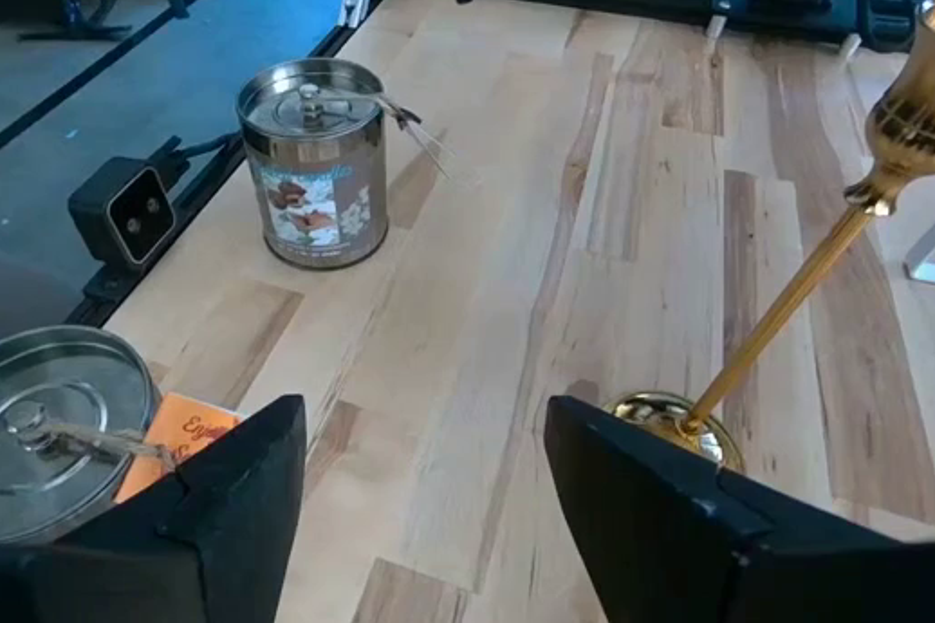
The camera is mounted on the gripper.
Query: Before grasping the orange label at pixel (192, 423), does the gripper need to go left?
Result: Yes.
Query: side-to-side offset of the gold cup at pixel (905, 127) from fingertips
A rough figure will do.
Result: 11 centimetres to the right.
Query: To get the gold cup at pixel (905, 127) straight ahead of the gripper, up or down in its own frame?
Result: Up.
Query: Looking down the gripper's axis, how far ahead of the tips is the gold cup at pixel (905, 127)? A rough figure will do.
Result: About 4 centimetres.
